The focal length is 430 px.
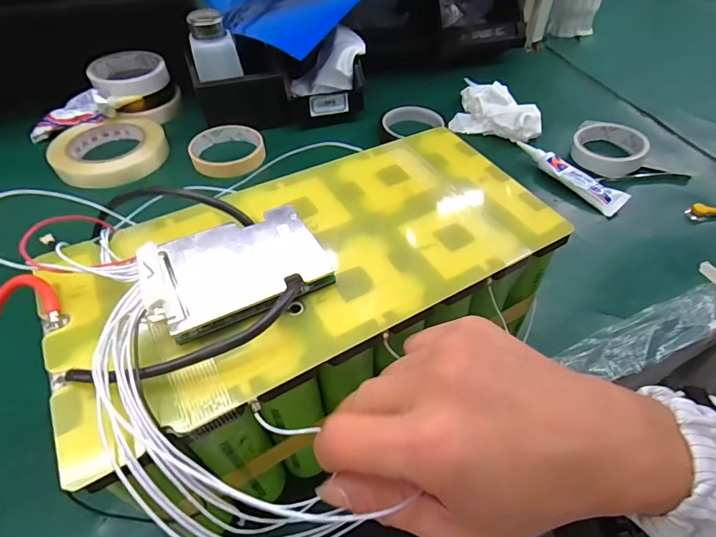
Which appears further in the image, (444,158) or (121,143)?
(121,143)

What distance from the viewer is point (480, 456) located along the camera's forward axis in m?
0.145

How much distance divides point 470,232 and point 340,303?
0.090 meters

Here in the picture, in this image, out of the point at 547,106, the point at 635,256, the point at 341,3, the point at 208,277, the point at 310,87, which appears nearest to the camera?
the point at 208,277

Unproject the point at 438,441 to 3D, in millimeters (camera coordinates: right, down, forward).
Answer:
(28, 60, 147)

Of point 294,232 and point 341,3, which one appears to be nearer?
point 294,232

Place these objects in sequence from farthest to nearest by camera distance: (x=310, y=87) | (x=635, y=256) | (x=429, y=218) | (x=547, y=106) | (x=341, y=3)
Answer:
(x=547, y=106) → (x=310, y=87) → (x=341, y=3) → (x=635, y=256) → (x=429, y=218)

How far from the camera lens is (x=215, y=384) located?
0.647 feet

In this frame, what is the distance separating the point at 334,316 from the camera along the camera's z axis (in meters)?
0.219

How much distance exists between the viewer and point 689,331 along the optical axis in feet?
1.167

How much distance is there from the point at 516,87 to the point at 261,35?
0.440 meters

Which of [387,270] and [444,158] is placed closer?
[387,270]

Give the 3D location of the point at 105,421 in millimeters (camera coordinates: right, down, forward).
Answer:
(-98, 60, 181)

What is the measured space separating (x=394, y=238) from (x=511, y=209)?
80 mm

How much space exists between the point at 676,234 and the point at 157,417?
0.518 metres

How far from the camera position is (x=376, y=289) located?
230 millimetres

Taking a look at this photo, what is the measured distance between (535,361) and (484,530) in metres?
0.069

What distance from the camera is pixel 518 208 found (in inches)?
10.50

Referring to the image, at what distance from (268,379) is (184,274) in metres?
0.071

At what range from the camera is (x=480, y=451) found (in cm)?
14.6

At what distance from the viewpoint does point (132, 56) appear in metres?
0.616

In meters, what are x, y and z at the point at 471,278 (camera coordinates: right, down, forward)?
(0.064, 0.006, 0.235)

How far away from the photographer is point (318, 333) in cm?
21.4
